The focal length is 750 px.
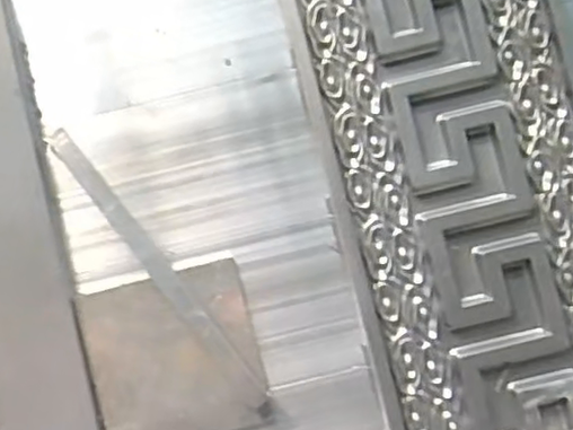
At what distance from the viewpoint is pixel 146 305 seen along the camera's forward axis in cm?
52.7

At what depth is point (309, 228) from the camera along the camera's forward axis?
1.776 feet

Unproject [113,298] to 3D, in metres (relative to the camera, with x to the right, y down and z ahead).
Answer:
(-0.124, 0.060, 0.531)

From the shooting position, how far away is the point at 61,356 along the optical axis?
1.698ft

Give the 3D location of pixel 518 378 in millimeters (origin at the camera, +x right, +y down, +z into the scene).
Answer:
(162, 115, 536)

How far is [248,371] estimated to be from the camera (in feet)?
1.73

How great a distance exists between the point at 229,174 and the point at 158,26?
0.12 meters

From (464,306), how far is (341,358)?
0.09 metres

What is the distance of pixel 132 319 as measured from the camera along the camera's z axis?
1.729 feet

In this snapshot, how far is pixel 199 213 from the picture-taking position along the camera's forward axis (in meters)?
0.54

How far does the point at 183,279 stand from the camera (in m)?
0.52

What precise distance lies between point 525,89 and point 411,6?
0.10 metres

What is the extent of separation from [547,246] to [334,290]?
0.15m

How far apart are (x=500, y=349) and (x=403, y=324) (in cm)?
6.8

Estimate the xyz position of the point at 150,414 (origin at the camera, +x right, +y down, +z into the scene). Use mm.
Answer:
(-95, 139, 522)

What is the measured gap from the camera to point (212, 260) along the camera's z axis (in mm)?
535

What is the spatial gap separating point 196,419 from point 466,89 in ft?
0.98

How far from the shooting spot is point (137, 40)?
0.54 m
